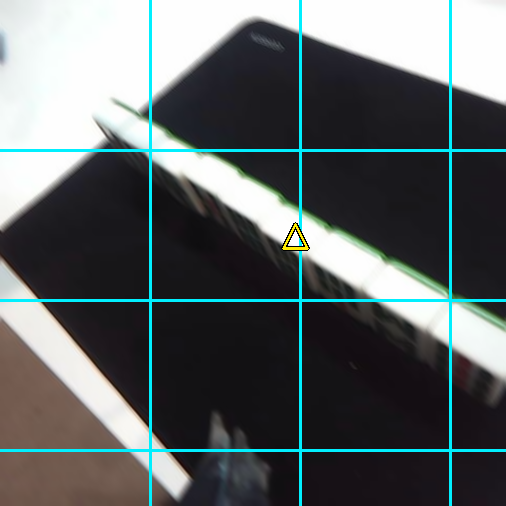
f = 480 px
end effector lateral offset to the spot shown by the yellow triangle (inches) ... right: 0.6
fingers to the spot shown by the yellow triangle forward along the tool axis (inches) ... 5.7
